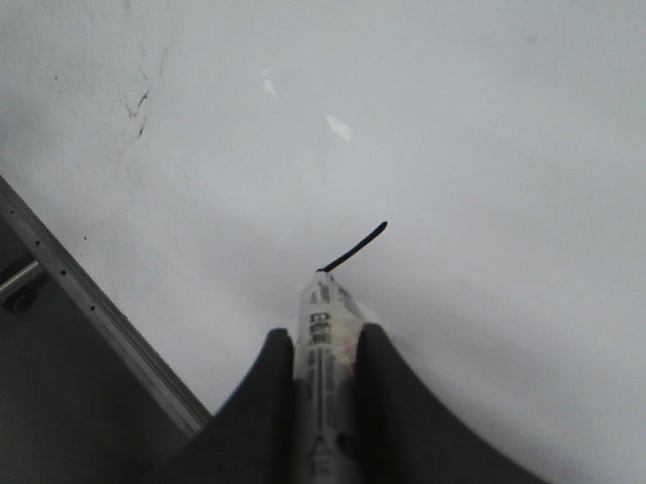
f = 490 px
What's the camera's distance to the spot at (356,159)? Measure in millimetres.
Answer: The depth is 192 millimetres.
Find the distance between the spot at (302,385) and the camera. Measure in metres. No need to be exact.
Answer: The depth is 0.10 metres.
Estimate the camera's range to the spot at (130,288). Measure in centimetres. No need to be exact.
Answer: Roughly 27 centimetres from the viewpoint.
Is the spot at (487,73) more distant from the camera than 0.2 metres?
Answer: No
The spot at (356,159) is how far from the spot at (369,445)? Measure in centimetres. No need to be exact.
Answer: Straight line: 12 centimetres.
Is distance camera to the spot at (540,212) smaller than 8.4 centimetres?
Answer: No
